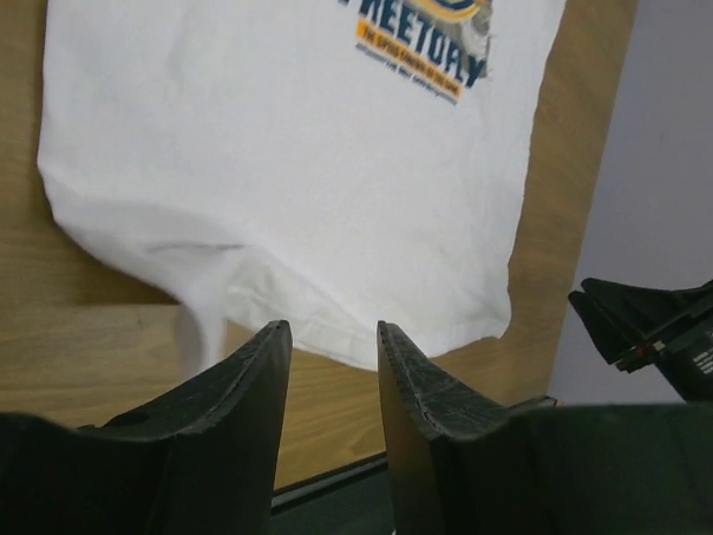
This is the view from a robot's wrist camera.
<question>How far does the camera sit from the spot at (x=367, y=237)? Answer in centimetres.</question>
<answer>35.6</answer>
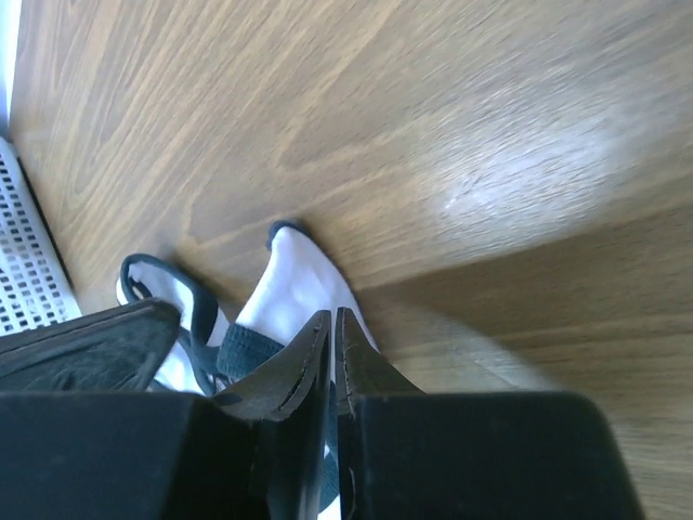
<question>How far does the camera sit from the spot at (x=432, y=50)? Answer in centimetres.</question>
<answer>11.6</answer>
